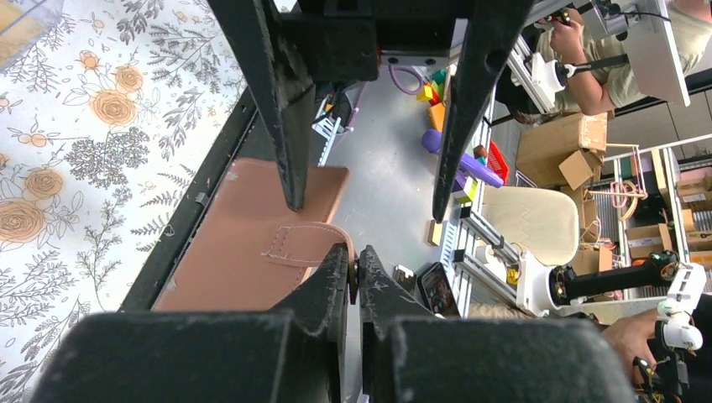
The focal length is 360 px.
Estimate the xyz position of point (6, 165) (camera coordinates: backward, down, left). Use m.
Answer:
(-0.329, -0.036, 0.323)

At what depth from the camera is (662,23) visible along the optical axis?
744 millimetres

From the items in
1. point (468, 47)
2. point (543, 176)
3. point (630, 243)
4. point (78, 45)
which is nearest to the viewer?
point (468, 47)

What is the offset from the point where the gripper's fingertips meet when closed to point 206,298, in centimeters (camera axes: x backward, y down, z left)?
(-3.0, 2.8, 7.3)

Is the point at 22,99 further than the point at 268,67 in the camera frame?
Yes

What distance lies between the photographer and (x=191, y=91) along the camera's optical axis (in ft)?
1.512

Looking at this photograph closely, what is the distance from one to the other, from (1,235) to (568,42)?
1.525 m

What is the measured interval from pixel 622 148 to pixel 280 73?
4531mm

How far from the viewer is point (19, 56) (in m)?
0.350

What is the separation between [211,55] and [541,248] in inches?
54.81

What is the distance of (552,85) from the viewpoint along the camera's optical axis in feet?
4.292

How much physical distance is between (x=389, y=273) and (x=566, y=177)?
2803 mm

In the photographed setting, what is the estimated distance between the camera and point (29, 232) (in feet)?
1.087

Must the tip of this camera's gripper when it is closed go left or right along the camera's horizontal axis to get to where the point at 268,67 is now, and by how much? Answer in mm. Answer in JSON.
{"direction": "left", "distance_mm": 35}

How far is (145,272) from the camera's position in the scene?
1.282 ft

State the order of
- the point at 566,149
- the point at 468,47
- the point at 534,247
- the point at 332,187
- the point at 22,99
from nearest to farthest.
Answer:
the point at 468,47, the point at 332,187, the point at 22,99, the point at 534,247, the point at 566,149

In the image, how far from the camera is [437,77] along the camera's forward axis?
835mm

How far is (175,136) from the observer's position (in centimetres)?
43.7

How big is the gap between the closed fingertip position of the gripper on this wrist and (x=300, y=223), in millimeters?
43

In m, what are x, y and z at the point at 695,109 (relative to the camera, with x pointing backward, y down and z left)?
(-4.082, -1.093, -3.856)

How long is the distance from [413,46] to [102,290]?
0.376 meters

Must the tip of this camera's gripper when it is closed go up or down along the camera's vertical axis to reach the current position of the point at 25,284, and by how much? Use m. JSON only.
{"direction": "down", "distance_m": 0.053}

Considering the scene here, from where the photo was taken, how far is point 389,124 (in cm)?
71.9

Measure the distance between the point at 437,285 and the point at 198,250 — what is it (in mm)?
576

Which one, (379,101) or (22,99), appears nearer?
(22,99)

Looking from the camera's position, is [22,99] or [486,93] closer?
[486,93]

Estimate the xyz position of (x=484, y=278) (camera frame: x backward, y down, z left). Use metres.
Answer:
(-0.826, 0.167, -0.290)
